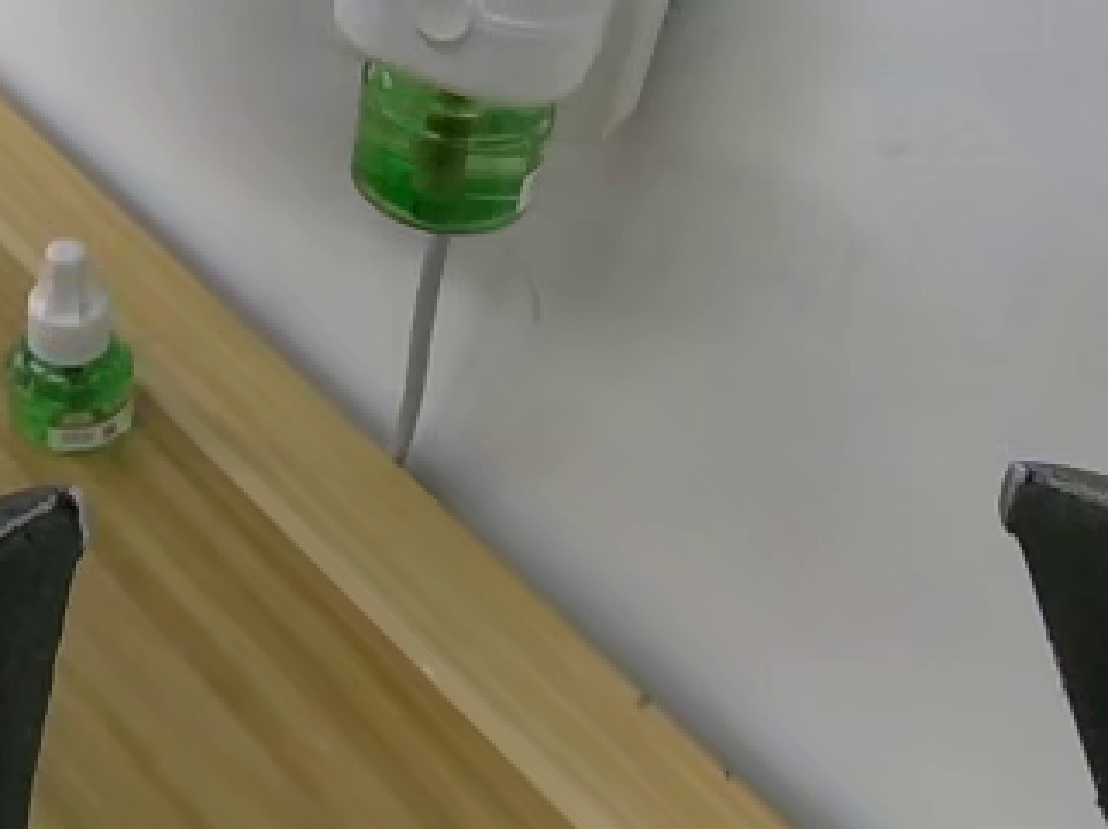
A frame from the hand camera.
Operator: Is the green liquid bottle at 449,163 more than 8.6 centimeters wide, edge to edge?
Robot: Nope
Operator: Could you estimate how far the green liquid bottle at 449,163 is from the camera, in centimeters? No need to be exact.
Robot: About 30 centimeters from the camera.
